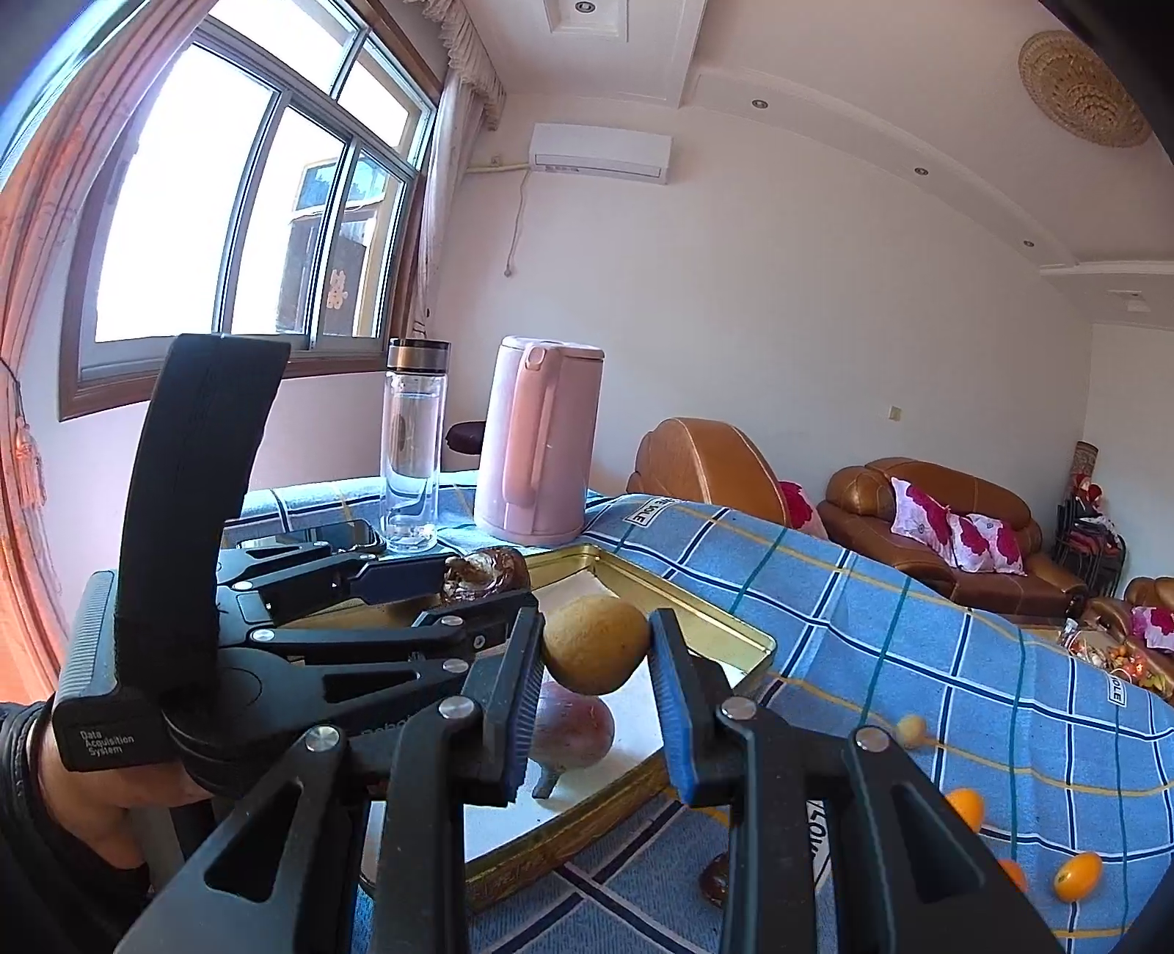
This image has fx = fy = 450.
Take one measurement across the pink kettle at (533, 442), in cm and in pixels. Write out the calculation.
Actual span ≈ 12.4 cm
Opposite edges: (484, 436), (591, 449)
Span in the image = √((591 - 484)² + (449 - 436)²) = 108 px
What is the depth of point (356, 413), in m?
1.74
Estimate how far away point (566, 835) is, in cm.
14.6
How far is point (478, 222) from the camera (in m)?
2.22
